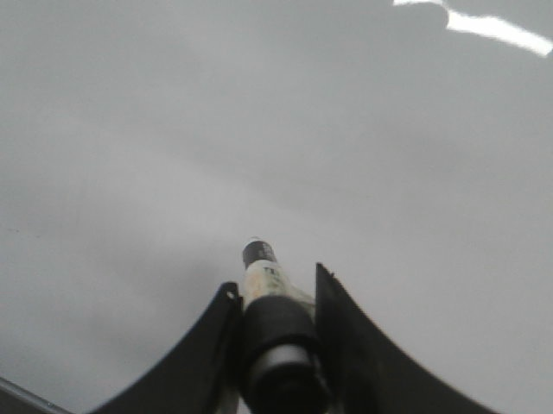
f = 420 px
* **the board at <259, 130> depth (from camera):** 11in.
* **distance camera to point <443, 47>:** 10in.
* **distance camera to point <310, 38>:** 10in.
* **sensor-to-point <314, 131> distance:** 11in.
